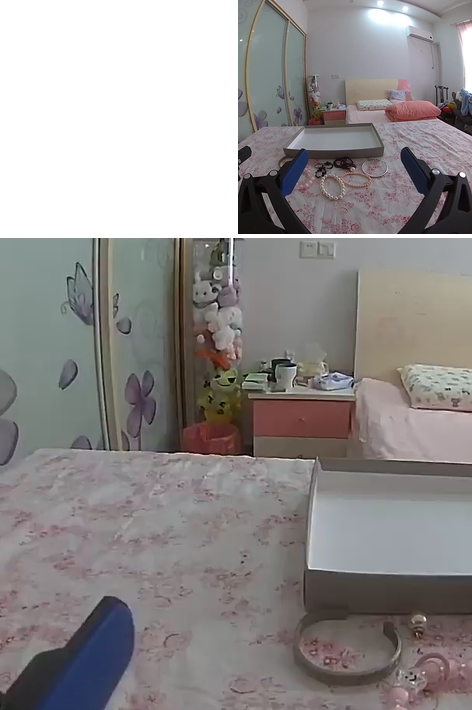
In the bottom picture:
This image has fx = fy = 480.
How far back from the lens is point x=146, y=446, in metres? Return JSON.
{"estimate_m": 2.038}
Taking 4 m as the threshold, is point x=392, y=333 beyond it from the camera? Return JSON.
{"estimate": false}
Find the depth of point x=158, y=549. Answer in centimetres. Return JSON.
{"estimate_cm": 39.6}
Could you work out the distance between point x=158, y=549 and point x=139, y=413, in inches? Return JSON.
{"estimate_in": 62.9}
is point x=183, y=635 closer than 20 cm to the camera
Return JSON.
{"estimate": false}
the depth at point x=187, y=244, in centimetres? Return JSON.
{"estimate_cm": 220.3}
